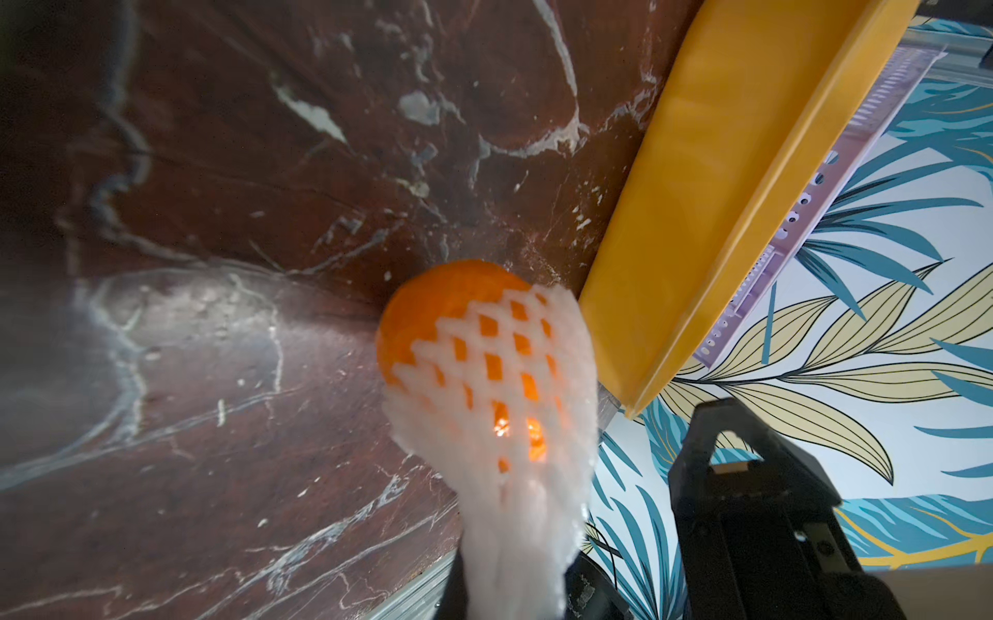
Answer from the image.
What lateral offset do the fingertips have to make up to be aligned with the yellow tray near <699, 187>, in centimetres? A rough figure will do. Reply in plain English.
In the left-right direction, the yellow tray near <699, 187> is displaced from the claw by 9 centimetres right.
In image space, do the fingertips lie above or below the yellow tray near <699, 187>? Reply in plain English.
In the photo, the fingertips are below the yellow tray near <699, 187>.
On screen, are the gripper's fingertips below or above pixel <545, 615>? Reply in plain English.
In the image, the gripper's fingertips are above pixel <545, 615>.
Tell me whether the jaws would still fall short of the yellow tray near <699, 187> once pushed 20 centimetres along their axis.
No
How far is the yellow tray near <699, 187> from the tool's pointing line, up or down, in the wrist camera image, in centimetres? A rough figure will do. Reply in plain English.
The tool-frame vertical offset from the gripper line to the yellow tray near <699, 187> comes out to 6 centimetres up.
